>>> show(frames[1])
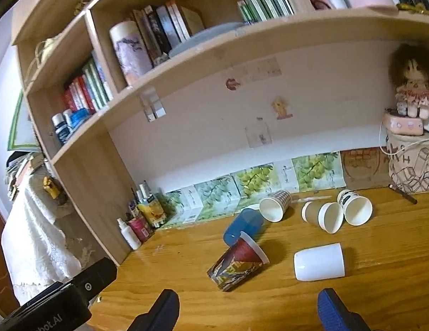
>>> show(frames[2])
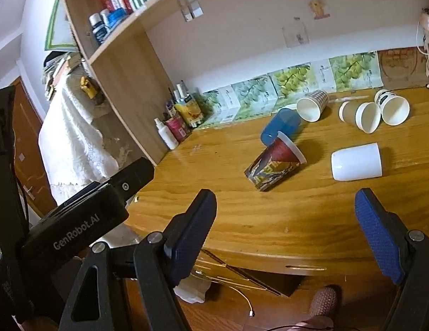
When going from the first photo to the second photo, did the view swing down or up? down
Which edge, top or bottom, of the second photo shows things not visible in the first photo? bottom
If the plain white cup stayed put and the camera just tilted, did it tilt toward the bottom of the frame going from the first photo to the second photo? yes
